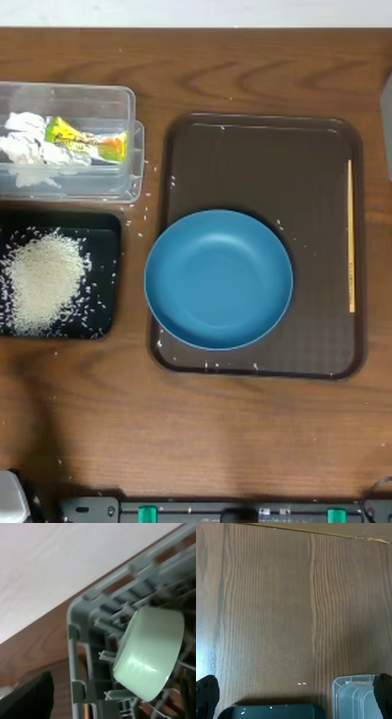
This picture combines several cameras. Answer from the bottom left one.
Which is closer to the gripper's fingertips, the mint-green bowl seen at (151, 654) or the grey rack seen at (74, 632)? The mint-green bowl is nearer.
